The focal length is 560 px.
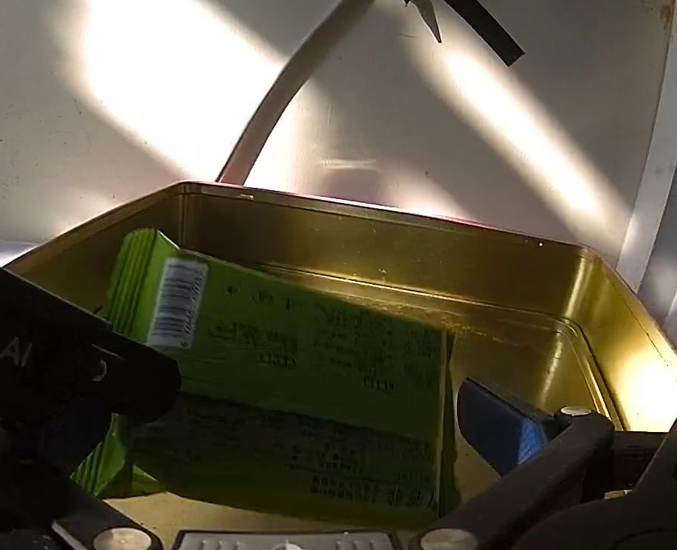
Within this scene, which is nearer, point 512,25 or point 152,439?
point 152,439

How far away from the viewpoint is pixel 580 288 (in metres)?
0.363

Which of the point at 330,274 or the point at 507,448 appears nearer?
the point at 507,448

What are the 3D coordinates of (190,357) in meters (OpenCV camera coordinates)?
(-0.035, 0.020, 0.129)

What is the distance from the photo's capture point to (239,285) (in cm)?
13.9

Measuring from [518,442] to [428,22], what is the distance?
0.351 m

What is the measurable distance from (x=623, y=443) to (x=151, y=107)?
0.387m

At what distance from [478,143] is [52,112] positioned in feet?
1.098

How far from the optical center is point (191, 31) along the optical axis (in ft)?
1.195

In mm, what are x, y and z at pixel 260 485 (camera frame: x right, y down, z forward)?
(-18, 51, 128)

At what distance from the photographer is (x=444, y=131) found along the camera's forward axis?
0.416 meters

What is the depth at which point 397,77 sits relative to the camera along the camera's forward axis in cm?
39.5

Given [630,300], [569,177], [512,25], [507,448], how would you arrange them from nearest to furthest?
[507,448] < [630,300] < [512,25] < [569,177]

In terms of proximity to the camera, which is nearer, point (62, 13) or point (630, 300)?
point (630, 300)

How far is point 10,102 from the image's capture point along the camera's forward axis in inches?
14.52

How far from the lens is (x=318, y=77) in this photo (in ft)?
1.277

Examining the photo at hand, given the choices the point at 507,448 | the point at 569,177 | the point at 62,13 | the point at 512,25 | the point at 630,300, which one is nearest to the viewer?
the point at 507,448

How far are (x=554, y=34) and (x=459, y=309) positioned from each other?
9.04 inches

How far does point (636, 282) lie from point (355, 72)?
0.311m

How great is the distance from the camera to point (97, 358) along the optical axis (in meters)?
0.089

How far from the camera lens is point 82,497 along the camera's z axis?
0.064 m

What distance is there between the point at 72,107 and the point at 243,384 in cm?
34.1

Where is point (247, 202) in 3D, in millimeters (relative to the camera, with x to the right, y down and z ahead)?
(-64, -51, 389)
